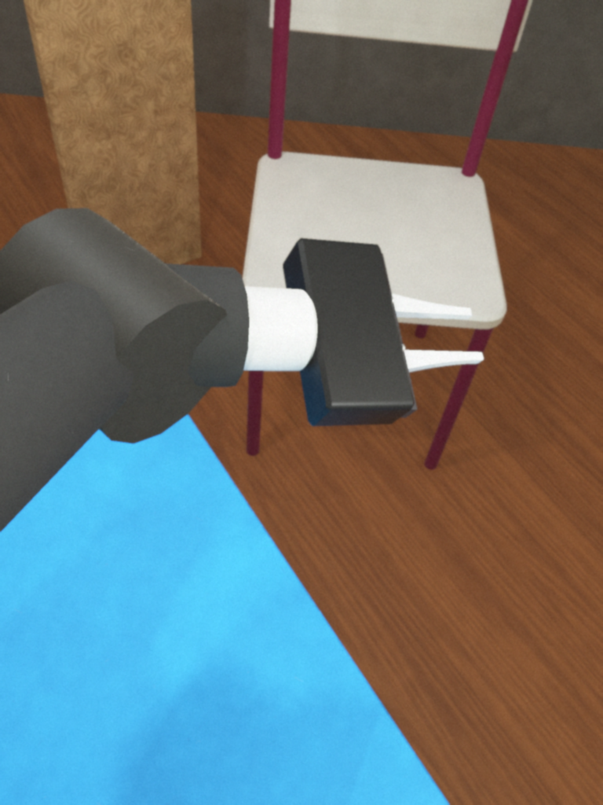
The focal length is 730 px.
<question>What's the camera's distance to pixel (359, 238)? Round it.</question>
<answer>4 feet</answer>
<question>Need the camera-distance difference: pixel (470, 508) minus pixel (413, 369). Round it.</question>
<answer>3 feet</answer>
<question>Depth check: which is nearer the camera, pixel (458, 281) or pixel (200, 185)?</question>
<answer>Pixel (458, 281)</answer>
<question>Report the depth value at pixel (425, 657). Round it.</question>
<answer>4 feet</answer>
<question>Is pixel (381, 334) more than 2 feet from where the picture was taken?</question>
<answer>No</answer>
